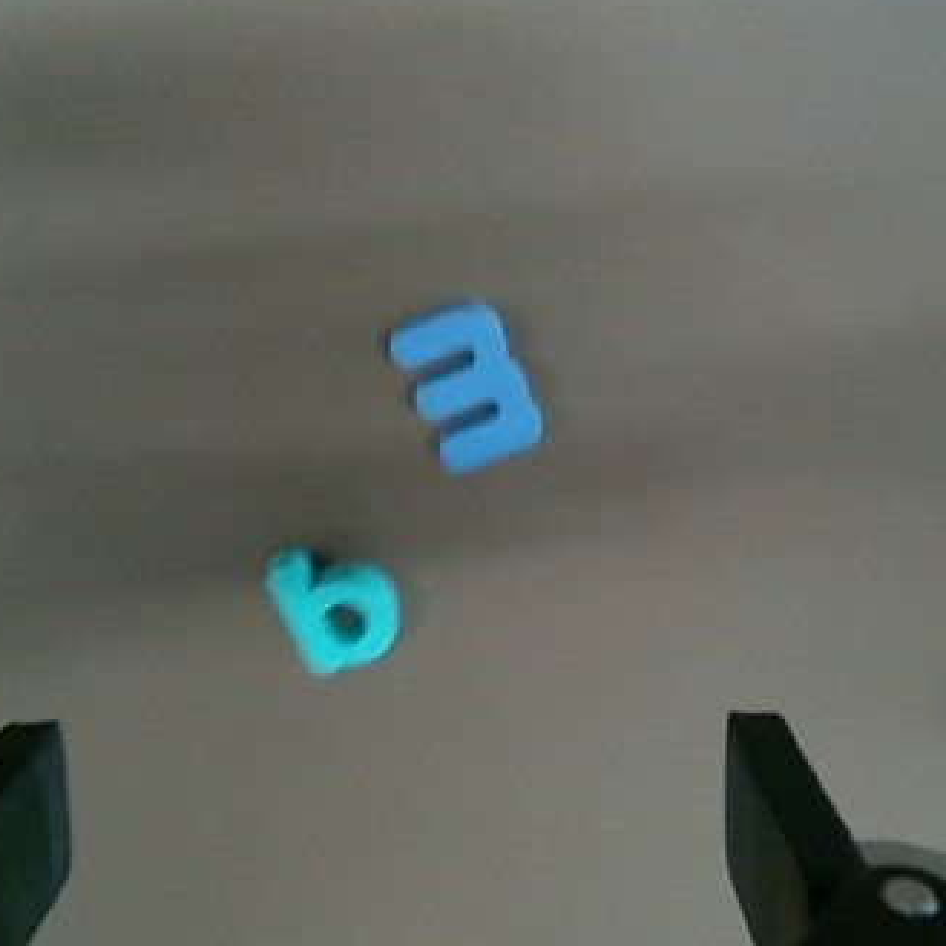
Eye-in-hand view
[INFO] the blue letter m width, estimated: 24 millimeters
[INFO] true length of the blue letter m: 37 millimeters
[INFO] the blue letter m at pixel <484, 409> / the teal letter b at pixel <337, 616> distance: 65 millimeters
